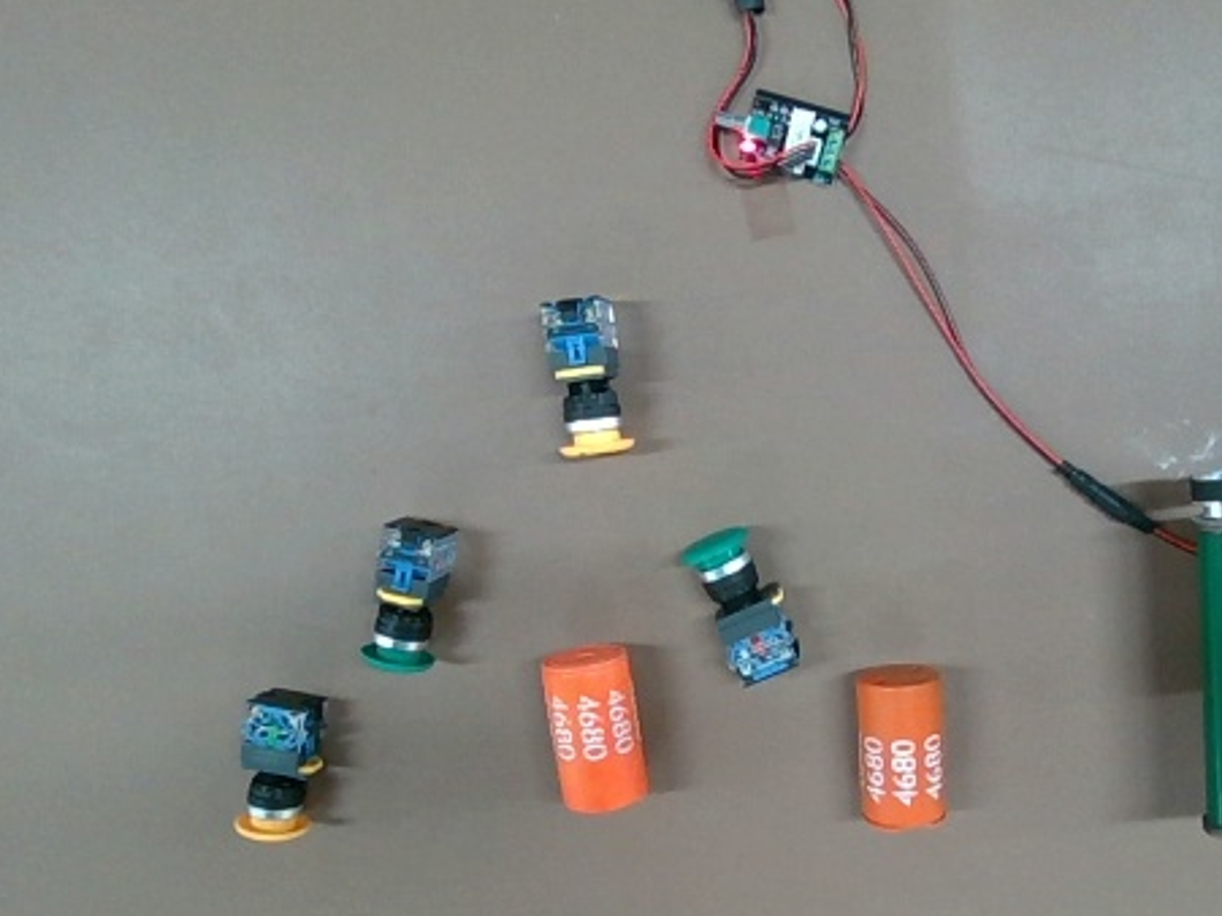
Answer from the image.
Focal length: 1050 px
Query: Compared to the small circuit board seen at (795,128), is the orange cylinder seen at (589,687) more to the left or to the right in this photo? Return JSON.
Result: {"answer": "left"}
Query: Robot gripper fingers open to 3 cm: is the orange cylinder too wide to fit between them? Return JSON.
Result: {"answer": true}
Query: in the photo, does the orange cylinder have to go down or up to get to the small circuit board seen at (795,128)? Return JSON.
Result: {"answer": "up"}
